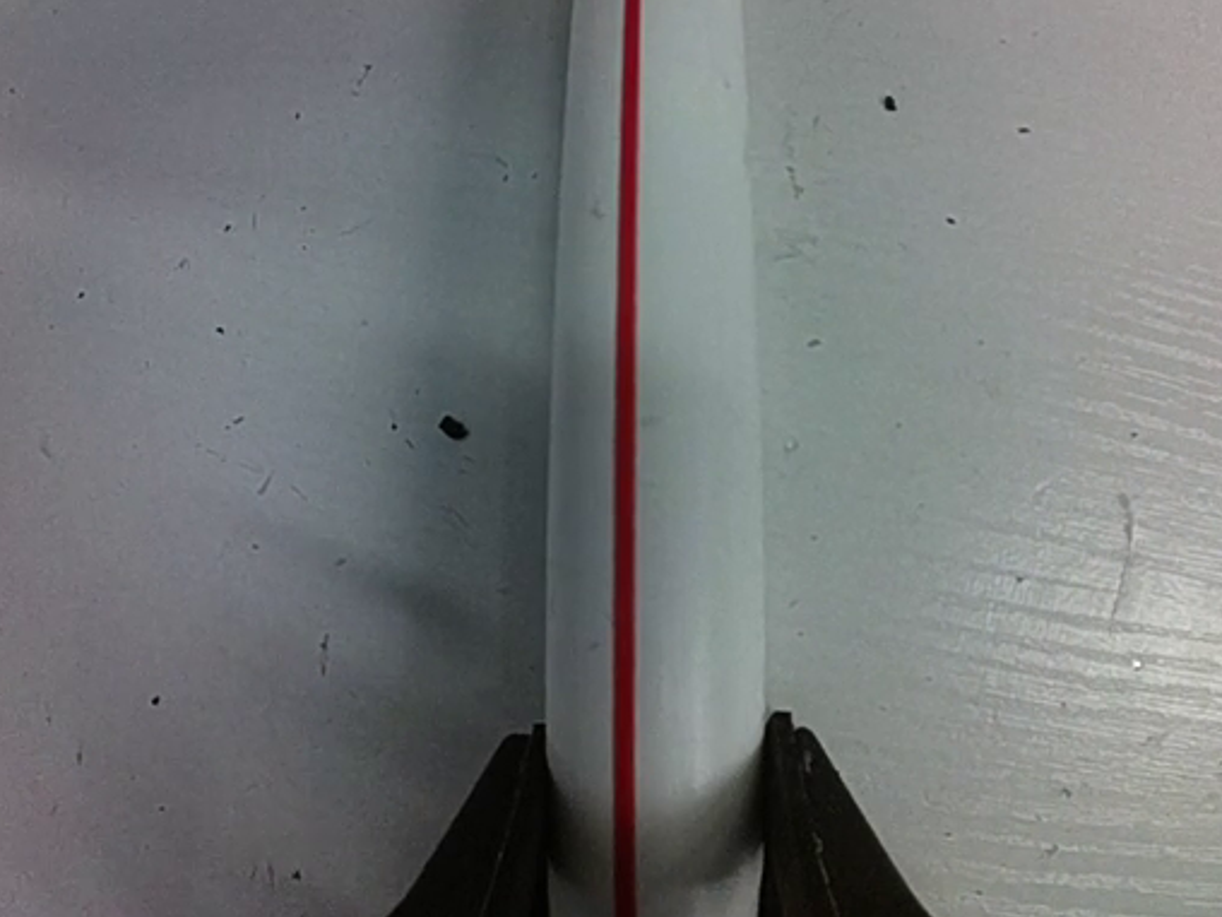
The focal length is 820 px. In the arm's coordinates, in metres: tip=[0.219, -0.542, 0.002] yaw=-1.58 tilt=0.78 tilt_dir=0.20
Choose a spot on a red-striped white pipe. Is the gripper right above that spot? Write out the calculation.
Red-striped white pipe: at (653, 716)
Spot straight below the gripper: (670, 760)
Offset right in the picture ~ 0.000 m
Offset up in the picture ~ 0.007 m
Picture right, in the arm's axes = (cos(yaw), sin(yaw)) = (cos(-1.58), sin(-1.58)) = (-0.009, -1.000)
Picture up, in the arm's axes = (-sin(yaw), cos(yaw)) = (1.000, -0.009)
Move = offset right * picture right + offset up * picture up = 0.000 * (-0.009, -1.000) + 0.007 * (1.000, -0.009) = (0.007, 0.000) m
Target = tip + move = (0.219, -0.542) + (0.007, 0.000) = (0.226, -0.542) m
Distance to move = sqrt(0.007**2 + 0.000**2) = 0.007 m
Lined up (within 0.02 m)? 0.007 < 0.02, so yes
